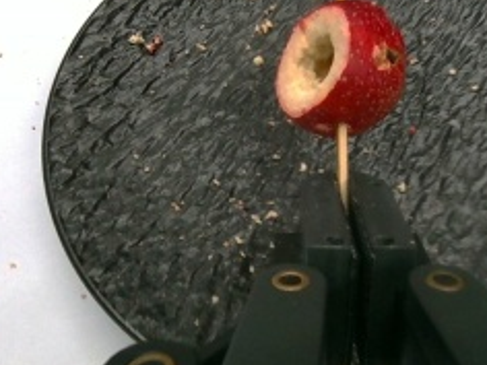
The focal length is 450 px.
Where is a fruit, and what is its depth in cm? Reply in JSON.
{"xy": [341, 60], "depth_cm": 8.8}
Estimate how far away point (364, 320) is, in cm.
8.0
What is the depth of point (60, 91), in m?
0.163
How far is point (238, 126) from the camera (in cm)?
17.7
